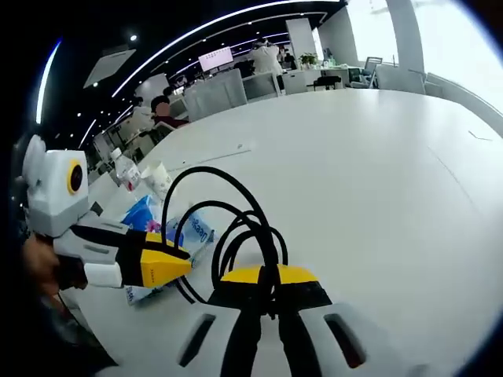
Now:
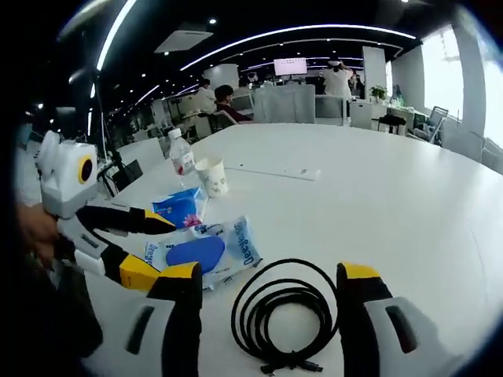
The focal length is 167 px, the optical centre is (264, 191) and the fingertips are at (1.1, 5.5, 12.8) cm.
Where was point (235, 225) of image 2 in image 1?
[186, 212]
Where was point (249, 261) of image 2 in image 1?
[204, 237]
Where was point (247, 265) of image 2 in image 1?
[203, 241]
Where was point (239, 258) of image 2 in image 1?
[196, 239]
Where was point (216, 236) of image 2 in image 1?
[174, 230]
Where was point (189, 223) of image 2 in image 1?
[150, 229]
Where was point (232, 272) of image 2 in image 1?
[193, 253]
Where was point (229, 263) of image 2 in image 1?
[189, 247]
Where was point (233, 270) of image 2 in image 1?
[193, 252]
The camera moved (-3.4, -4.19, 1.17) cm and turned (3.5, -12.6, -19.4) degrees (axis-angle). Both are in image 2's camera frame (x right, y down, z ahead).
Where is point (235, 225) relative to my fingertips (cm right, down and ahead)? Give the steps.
Same point in image 1: (186, 212)
Lens distortion: too large to triangulate
Depth ~ 27.9 cm
Right of the camera ~ -5.0 cm
Down from the camera ~ 5.9 cm
Offset = (right, down, depth) - fingertips = (-5.0, 5.9, 27.9) - (1.1, 5.5, 12.8) = (-6.1, 0.4, 15.1) cm
Would the fingertips close on that exact spot? no
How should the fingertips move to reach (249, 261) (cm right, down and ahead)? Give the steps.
Same point in image 1: (204, 237)
Lens distortion: too large to triangulate
Depth ~ 21.3 cm
Right of the camera ~ -2.0 cm
Down from the camera ~ 9.6 cm
Offset = (right, down, depth) - fingertips = (-2.0, 9.6, 21.3) - (1.1, 5.5, 12.8) = (-3.1, 4.1, 8.5) cm
Would the fingertips close on that exact spot? no
